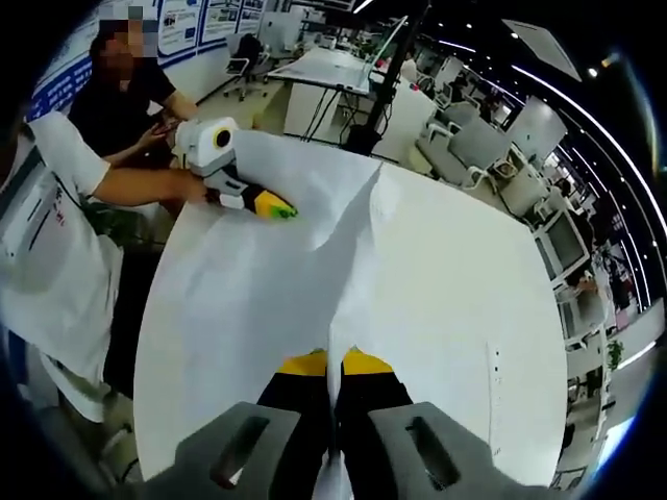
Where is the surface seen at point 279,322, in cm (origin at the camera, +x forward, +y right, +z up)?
(25.8, -6.7, -8.6)

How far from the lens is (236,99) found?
2118 millimetres

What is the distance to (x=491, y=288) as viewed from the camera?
0.407m

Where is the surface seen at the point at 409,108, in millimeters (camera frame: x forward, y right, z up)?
(1523, 650, 1252)

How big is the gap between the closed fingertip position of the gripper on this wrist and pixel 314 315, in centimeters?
15.4

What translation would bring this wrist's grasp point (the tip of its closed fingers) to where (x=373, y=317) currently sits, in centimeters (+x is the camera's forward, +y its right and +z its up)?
(17.0, 4.4, -3.5)

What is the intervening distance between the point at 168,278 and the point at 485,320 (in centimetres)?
55.5

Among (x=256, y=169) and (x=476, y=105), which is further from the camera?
(x=476, y=105)

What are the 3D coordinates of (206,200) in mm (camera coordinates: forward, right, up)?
(307, -207, 86)

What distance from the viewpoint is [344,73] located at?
539 mm

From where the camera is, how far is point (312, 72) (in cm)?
47.5

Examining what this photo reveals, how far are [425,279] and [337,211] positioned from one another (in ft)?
0.644

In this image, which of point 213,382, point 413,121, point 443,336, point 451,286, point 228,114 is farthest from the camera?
point 228,114

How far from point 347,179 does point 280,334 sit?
327mm

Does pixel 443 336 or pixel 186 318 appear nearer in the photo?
pixel 186 318

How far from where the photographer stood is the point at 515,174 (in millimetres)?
2221

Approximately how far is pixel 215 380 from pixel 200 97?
9.642 feet

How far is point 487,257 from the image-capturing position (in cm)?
45.6

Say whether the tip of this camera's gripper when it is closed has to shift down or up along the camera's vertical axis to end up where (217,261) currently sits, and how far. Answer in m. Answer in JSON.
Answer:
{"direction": "up", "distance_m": 0.043}

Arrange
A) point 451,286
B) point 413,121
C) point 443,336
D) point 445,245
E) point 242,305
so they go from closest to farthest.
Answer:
point 242,305 → point 443,336 → point 451,286 → point 445,245 → point 413,121

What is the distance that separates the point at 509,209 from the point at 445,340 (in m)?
3.483

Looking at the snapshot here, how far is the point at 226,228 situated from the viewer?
30.2 cm

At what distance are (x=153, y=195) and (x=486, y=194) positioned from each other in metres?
3.494

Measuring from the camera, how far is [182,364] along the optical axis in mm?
191

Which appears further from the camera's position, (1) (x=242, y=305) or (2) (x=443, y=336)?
(2) (x=443, y=336)

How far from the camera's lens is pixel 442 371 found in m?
0.277

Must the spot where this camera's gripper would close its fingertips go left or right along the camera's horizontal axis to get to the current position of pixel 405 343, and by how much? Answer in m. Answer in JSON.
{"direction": "right", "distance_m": 0.093}
